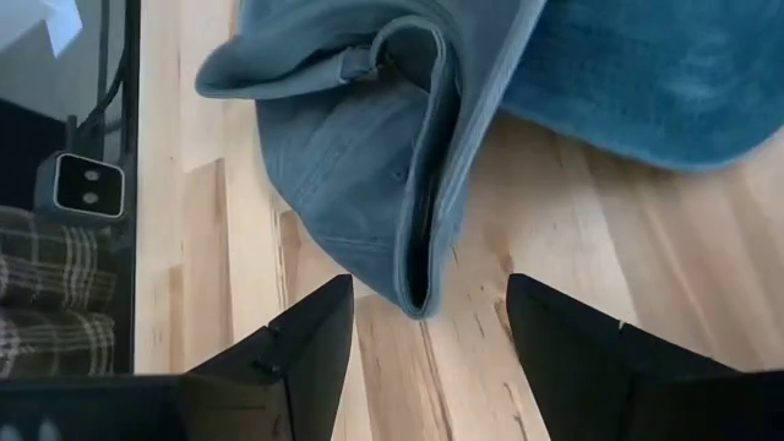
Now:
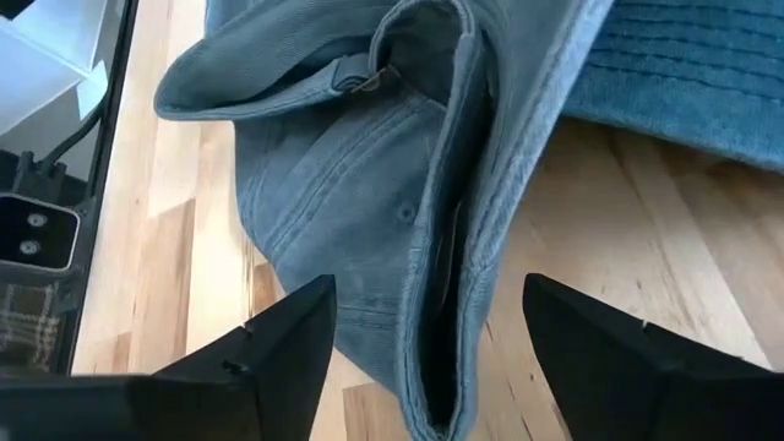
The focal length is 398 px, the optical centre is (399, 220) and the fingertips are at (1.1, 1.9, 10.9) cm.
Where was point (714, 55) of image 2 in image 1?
[598, 80]
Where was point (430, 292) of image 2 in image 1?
[414, 233]
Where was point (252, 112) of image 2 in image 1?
[277, 94]
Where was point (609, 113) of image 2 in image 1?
[531, 115]
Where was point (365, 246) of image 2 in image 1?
[368, 199]
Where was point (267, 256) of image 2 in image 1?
[292, 205]
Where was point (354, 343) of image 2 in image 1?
[361, 267]
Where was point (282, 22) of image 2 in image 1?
[302, 23]
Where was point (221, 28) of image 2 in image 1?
[253, 26]
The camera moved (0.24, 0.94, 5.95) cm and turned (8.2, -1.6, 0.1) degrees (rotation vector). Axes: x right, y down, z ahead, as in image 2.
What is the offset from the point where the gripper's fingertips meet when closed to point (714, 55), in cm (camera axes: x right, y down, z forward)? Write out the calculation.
Same point in image 1: (598, 80)
Lens distortion: small
With the camera's turn undone = (598, 80) rotated by (-8.2, 1.6, -0.1) degrees = (604, 140)
Disparity in x = 604 − 714 = -110 px
Pixels from centre = 604 − 399 = 205 px
Depth = (focal length × move right − pixels from centre × move ahead) ÷ disparity = (398 × 0.24 − 205 × 5.95) ÷ (-110) = (95.52 − 1219.75) ÷ (-110) = -1124.23 ÷ (-110) = 10.2 cm
Right of the camera = (x − centre x) × depth ÷ focal length = (714 − 399) × 10.2 ÷ 398 = 8.1 cm
Down from the camera = (y − centre y) × depth ÷ focal length = (55 − 220) × 10.2 ÷ 398 = -4.2 cm
From the fingertips = (right, down, depth) − fingertips = (8.1, -4.2, 10.2) − (1.1, 1.9, 10.9) = (7.0, -6.1, -0.7) cm
Between the fingers? no
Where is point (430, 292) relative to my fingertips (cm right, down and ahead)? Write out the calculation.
Same point in image 1: (414, 233)
Lens distortion: small
With the camera's turn undone = (414, 233) rotated by (-8.2, 1.6, -0.1) degrees = (426, 291)
Disparity in x = 426 − 430 = -4 px, too small to triangulate
Depth by eye ≈ 8.9 cm
Right of the camera = (x − centre x) × depth ÷ focal length = (430 − 399) × 8.9 ÷ 398 = 0.7 cm
Down from the camera = (y − centre y) × depth ÷ focal length = (292 − 220) × 8.9 ÷ 398 = 1.6 cm
From the fingertips = (right, down, depth) − fingertips = (0.7, 1.6, 8.9) − (1.1, 1.9, 10.9) = (-0.4, -0.3, -2.0) cm
Between the fingers? yes
